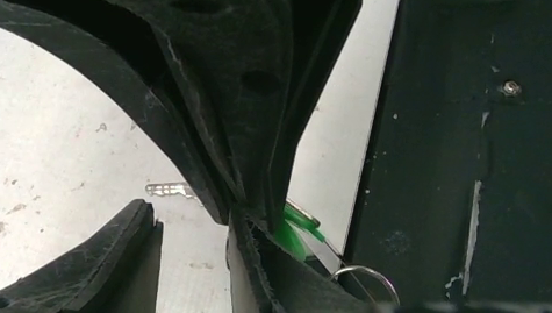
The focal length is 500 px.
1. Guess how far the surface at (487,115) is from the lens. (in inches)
~13.4 in.
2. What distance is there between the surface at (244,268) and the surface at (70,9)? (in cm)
~5.5 cm.
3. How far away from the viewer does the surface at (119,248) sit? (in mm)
~99 mm.
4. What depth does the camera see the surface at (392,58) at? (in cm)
~36.5 cm.
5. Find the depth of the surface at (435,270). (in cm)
~29.6 cm.
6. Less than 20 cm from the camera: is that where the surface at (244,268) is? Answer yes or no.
Yes.
